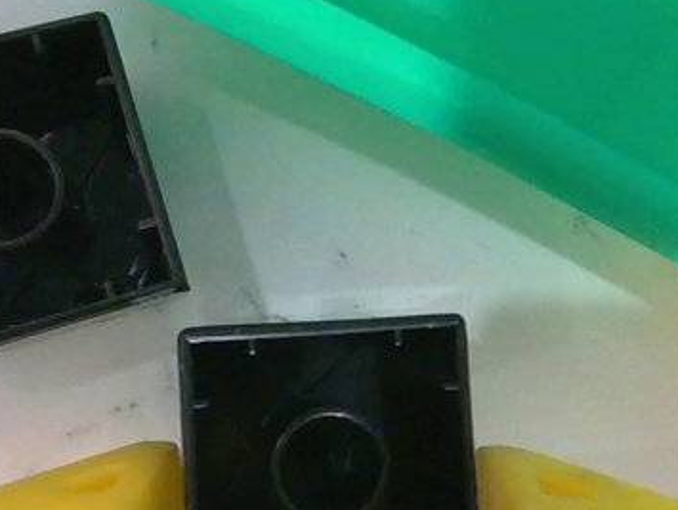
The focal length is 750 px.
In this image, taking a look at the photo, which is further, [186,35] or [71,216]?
[186,35]

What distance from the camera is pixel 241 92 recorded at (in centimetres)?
10.6

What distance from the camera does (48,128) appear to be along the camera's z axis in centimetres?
9.1

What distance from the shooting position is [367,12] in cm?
7.5

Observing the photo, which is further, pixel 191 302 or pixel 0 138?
pixel 191 302

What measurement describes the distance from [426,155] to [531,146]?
1.21 inches

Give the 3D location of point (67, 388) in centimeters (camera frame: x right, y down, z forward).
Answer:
(-3.6, 1.8, 9.7)

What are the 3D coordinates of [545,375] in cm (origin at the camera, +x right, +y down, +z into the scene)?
(3.0, 1.8, 11.0)

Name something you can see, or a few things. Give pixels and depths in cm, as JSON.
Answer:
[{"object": "black brick", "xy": [327, 426], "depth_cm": 8.9}, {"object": "table", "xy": [287, 203], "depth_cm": 10.5}]

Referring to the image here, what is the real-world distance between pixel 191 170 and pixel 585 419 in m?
0.067

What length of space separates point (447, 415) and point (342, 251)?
28 millimetres

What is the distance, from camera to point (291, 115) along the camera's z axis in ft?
0.351

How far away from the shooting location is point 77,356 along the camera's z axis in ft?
0.321

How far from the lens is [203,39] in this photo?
10.6 cm

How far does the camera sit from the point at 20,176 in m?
0.084

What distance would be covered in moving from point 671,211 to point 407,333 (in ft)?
0.108

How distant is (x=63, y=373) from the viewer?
0.319 feet

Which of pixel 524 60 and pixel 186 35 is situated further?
pixel 186 35
